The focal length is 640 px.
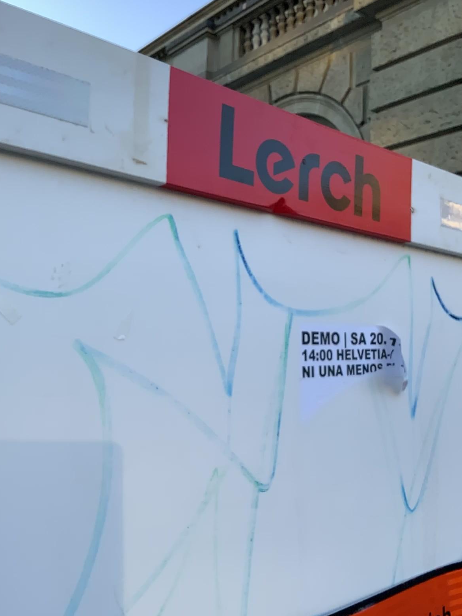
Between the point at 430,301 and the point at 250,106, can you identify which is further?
the point at 430,301

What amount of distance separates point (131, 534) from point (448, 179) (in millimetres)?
886

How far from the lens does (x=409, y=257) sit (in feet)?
3.71

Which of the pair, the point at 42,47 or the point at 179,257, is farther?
the point at 179,257

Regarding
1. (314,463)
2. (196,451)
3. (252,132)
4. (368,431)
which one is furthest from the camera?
(368,431)

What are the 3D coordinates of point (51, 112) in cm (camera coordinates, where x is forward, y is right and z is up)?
(67, -19, 21)

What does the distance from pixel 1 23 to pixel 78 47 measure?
0.09 metres

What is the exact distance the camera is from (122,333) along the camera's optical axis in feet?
2.44

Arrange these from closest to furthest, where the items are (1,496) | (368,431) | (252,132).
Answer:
(1,496) < (252,132) < (368,431)

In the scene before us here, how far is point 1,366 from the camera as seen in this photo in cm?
65

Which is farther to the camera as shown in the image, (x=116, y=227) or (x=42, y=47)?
(x=116, y=227)

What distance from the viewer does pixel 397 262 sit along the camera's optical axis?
3.63 ft

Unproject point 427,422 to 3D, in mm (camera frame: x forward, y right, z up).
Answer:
(1132, 350, -204)

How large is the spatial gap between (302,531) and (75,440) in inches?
15.4

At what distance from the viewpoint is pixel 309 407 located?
94cm

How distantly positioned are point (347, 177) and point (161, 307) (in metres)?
0.40

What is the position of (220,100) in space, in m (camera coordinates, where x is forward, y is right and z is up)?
(0.81, -0.01, 0.27)

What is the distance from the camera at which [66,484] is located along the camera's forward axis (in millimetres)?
689

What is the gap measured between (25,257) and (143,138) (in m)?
0.20

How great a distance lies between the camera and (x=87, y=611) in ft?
2.29

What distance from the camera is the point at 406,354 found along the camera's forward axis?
1.10 metres

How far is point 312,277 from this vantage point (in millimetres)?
958

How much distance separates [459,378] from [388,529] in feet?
1.12
